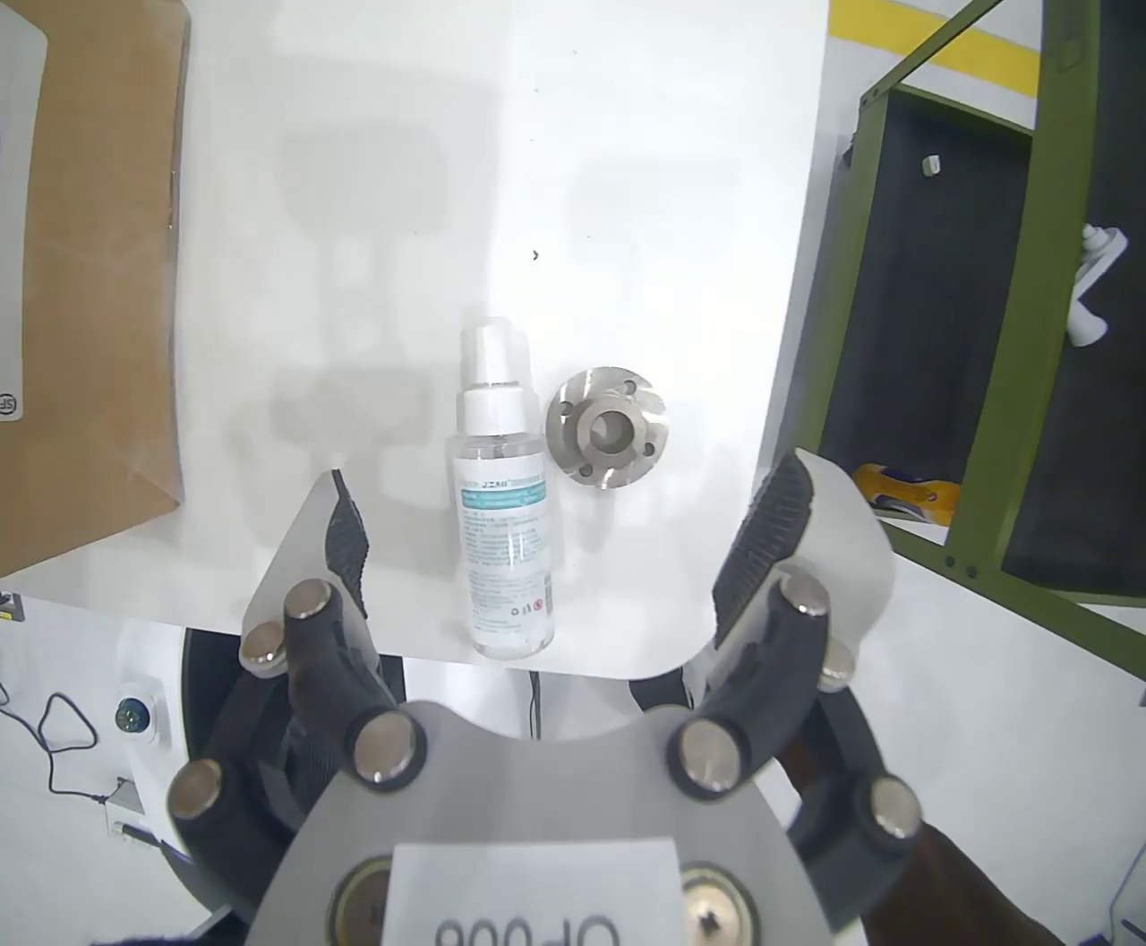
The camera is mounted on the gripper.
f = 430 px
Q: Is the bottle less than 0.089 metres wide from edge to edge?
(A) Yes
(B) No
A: (A)
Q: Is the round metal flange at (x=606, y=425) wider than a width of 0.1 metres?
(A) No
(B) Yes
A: (A)
